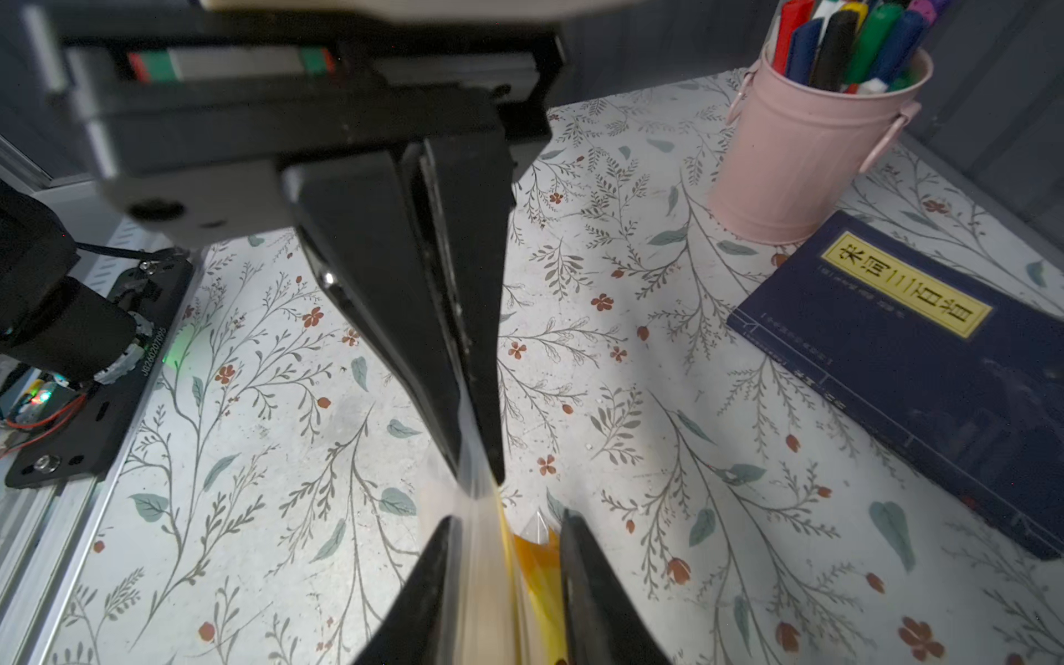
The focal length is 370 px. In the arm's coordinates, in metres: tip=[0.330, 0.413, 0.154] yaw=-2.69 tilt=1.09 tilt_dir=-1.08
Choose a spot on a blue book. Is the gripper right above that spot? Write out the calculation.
Blue book: pixel (932, 356)
Going straight down, the gripper lands at: (520, 544)
Gap right in the image ~ 0.247 m
Gap up in the image ~ 0.109 m
Image right, in the arm's axes = (cos(yaw), sin(yaw)) = (cos(-2.69), sin(-2.69)) = (-0.900, -0.436)
Image up, in the arm's axes = (-sin(yaw), cos(yaw)) = (0.436, -0.900)
Move = gap right * image right + gap up * image up = 0.247 * (-0.900, -0.436) + 0.109 * (0.436, -0.900) = (-0.175, -0.206) m
New position = tip + move = (0.330, 0.413) + (-0.175, -0.206) = (0.155, 0.207) m
Distance to move = sqrt((-0.175)**2 + (-0.206)**2) = 0.270 m
Lined up (within 0.02 m)? 0.270 >= 0.02, so no
